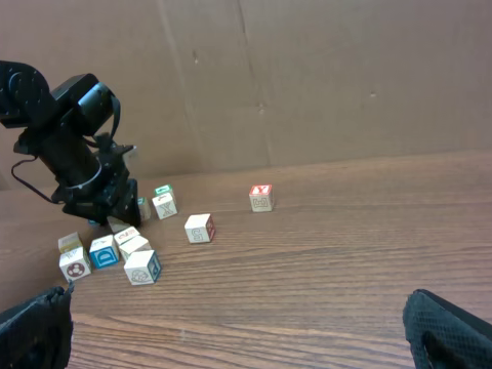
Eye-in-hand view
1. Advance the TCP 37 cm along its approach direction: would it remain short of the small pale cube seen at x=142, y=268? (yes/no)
no
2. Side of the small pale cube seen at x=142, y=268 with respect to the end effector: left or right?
The answer is left.
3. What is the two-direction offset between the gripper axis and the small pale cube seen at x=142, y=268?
It's 12.4 cm left and 18.4 cm down in the gripper's frame.
